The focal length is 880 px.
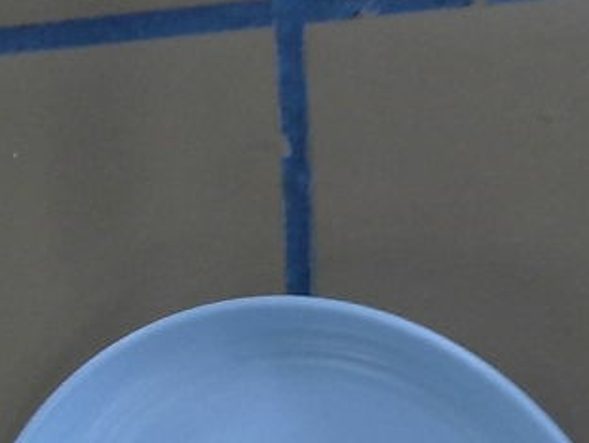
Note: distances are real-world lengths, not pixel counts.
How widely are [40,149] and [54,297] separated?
0.166 ft

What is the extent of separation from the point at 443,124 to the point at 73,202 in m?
0.128

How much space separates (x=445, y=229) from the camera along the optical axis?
26.8 cm

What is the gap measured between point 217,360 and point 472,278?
0.082 metres

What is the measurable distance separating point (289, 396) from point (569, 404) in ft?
0.280

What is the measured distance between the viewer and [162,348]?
271mm

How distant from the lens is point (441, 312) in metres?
0.267

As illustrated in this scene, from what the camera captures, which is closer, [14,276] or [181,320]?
[181,320]

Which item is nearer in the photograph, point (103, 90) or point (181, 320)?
point (181, 320)

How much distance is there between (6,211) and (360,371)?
135 mm

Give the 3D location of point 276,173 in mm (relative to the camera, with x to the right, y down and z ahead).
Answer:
(-6, -15, 285)

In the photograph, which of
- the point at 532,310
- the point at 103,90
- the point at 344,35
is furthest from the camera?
the point at 103,90

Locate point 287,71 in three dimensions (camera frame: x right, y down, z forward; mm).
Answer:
(-2, -49, 286)

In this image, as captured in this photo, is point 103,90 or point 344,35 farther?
point 103,90

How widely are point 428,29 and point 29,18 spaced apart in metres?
0.139

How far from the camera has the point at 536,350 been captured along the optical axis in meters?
0.258

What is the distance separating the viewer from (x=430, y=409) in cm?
26.3

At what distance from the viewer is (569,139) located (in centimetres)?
25.8

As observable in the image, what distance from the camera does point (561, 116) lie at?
0.259m

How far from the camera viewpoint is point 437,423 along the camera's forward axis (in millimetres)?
262

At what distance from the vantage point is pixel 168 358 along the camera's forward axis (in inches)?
10.77

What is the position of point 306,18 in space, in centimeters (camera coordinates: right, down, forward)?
(0.4, -6.6, 28.5)

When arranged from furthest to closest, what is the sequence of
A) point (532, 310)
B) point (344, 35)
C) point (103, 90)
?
point (103, 90), point (344, 35), point (532, 310)
